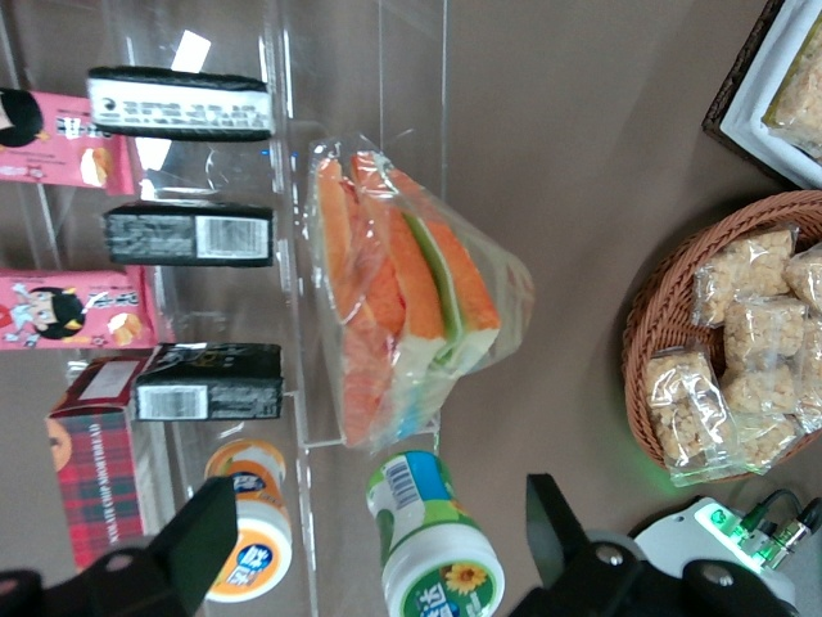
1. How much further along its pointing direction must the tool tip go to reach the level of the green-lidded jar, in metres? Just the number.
0.052
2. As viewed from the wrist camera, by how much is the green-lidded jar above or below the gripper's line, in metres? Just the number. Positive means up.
-0.065
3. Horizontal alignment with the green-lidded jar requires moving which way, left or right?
right
